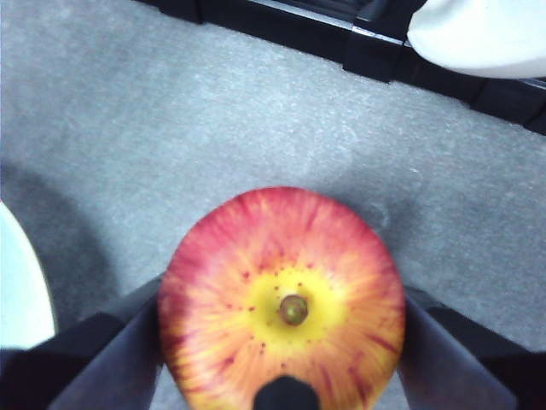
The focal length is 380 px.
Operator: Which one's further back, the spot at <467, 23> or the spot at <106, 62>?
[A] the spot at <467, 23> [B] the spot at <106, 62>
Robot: [B] the spot at <106, 62>
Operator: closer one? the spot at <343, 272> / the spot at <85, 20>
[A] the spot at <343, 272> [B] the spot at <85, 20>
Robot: [A] the spot at <343, 272>
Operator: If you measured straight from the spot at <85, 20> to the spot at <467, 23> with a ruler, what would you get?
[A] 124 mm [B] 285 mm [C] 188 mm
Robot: [C] 188 mm
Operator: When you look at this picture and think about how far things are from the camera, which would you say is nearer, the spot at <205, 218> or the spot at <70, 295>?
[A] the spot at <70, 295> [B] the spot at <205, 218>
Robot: [B] the spot at <205, 218>
